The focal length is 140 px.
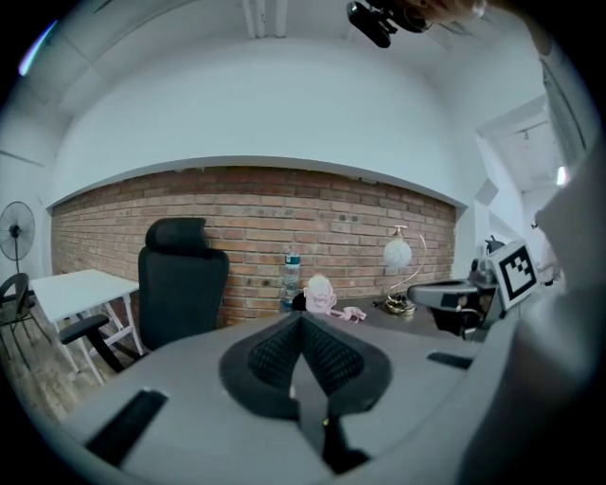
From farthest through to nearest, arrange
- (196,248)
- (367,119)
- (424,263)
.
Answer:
(424,263)
(367,119)
(196,248)

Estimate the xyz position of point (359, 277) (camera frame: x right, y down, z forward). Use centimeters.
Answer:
(32.7, 19.1, 75.3)

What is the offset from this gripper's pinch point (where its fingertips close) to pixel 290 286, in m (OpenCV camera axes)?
(-0.055, 0.142, 0.513)

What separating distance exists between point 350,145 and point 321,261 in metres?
0.599

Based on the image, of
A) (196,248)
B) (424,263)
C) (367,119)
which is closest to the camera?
(196,248)

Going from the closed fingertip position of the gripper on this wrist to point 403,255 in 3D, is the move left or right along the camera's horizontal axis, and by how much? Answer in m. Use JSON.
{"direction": "right", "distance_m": 0.438}

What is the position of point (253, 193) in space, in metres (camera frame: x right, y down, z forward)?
(-0.237, -0.247, 0.675)

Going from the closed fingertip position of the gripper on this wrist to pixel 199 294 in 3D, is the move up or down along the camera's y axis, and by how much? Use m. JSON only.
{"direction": "down", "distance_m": 0.159}

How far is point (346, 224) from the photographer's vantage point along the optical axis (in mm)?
737

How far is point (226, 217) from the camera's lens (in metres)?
0.660

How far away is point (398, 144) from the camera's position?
0.628 m

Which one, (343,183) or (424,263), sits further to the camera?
(424,263)

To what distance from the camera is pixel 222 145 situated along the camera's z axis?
20.39 inches

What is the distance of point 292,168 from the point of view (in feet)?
2.126

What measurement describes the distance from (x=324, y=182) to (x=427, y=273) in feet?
3.185

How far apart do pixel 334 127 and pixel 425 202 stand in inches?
32.06

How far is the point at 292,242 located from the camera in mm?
703

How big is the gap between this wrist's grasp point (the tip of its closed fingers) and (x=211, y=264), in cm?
58.2

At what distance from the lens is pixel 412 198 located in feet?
2.612

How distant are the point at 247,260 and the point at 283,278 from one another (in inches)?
7.75

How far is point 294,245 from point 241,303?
0.401m

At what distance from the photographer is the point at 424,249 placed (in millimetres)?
818

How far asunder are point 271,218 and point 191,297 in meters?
0.508

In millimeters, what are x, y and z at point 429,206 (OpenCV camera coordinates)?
(939, -263, 820)

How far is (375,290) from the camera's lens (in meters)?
0.769

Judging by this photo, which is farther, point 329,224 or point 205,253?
point 329,224
